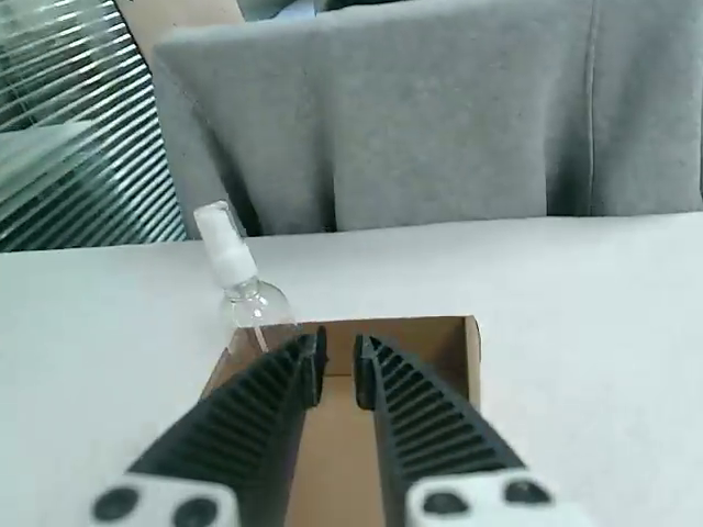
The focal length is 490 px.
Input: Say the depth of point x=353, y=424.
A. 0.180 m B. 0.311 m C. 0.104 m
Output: B
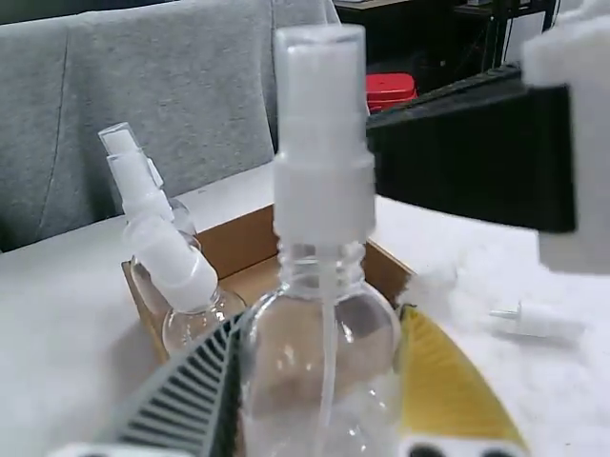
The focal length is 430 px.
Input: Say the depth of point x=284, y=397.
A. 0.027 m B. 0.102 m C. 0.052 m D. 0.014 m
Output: B
